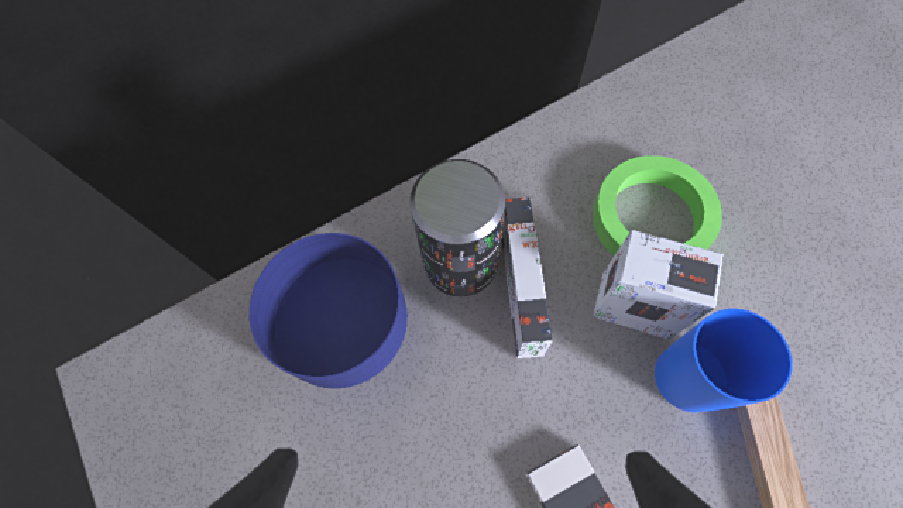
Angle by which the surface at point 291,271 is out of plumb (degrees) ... 1°
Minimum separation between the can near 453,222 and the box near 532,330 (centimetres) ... 0.6 cm
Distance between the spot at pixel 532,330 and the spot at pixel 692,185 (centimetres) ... 20.9 cm
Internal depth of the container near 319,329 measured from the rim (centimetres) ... 5.1 cm
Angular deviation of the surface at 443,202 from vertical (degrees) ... 90°
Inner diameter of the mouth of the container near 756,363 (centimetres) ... 5.9 cm
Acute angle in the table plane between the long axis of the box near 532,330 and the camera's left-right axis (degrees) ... 85°
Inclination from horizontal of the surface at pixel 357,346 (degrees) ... 0°
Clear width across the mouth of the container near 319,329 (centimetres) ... 11.5 cm
